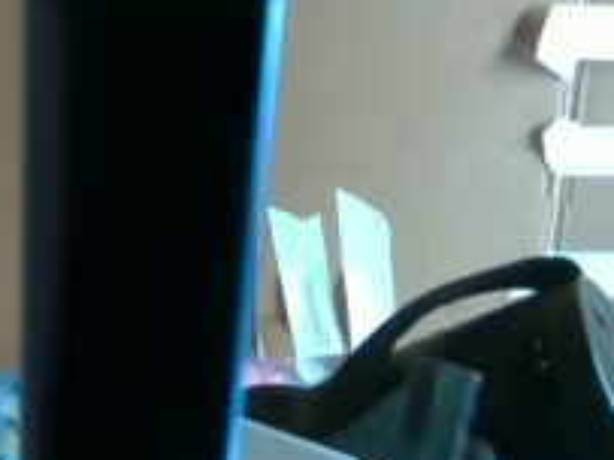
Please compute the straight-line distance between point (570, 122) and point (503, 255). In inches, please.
Approximately 5.7 in.
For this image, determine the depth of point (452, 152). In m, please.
Approximately 1.032 m.
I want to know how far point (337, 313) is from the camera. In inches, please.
Approximately 42.3 in.
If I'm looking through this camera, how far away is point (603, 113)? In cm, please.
Approximately 104.6 cm.
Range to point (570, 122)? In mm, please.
Approximately 1043 mm.
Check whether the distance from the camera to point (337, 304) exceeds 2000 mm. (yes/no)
No.
